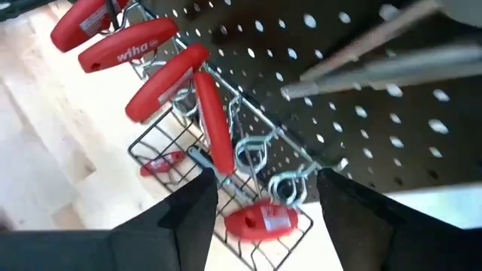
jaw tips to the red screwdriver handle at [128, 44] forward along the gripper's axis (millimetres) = 90
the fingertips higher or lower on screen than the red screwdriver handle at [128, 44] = lower
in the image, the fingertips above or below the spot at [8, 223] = above
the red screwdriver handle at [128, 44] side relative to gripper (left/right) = left
